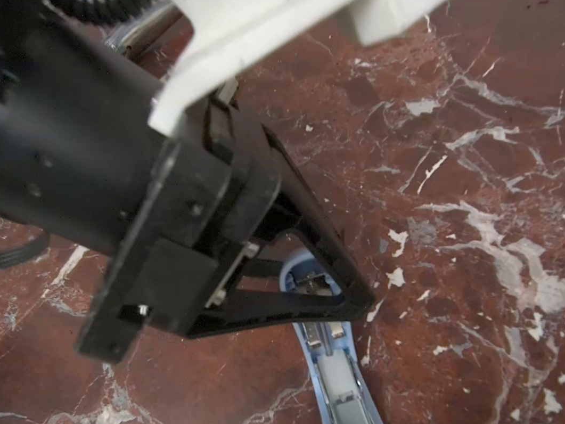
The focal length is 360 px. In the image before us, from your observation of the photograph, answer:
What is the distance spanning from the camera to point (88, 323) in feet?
0.28

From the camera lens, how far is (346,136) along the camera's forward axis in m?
0.26

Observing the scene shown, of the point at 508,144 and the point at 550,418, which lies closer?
the point at 550,418

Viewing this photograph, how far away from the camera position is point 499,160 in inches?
8.91

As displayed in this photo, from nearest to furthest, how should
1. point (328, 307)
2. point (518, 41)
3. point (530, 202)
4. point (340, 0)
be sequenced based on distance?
1. point (340, 0)
2. point (328, 307)
3. point (530, 202)
4. point (518, 41)

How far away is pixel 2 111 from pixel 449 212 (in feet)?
0.68

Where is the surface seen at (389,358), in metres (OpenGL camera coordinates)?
(0.053, -0.069, -0.176)

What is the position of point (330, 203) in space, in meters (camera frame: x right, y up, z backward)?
(0.030, 0.004, -0.235)

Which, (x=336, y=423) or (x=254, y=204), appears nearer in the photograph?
(x=254, y=204)

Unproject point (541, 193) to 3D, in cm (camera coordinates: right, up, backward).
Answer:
(14.2, 0.8, -20.9)

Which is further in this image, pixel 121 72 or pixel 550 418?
pixel 550 418

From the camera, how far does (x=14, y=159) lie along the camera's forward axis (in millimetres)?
89

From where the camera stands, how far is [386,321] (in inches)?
7.32

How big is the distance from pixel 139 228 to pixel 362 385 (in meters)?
0.13

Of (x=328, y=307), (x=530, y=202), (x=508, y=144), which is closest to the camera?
(x=328, y=307)

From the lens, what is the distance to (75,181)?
0.09 meters

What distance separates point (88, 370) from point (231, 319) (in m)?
0.14

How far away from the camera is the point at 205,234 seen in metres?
0.09

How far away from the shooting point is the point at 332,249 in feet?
0.43

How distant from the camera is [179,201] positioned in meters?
0.08

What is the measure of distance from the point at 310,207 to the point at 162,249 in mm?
52

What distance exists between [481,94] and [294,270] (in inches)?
7.48

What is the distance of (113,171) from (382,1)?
3.03 inches
